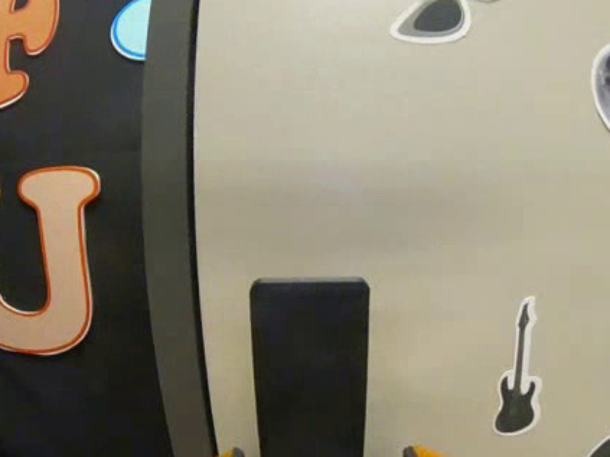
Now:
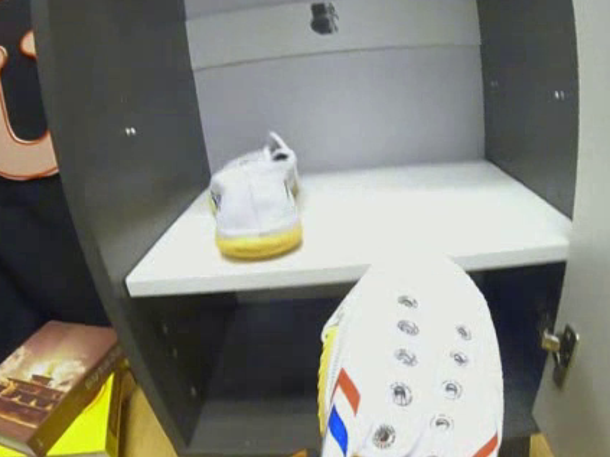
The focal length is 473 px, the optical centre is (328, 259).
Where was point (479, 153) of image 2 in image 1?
hidden
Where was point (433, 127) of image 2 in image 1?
hidden
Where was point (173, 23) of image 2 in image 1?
hidden
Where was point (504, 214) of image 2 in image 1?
out of view
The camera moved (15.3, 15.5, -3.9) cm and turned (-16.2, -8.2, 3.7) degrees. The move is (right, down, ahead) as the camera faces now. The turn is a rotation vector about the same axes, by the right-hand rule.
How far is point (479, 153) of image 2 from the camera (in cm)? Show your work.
Match in image 1: hidden, so can't triangulate
Estimated depth ≈ 57.2 cm
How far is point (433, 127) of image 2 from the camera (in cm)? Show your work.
Match in image 1: hidden, so can't triangulate
Estimated depth ≈ 55.6 cm
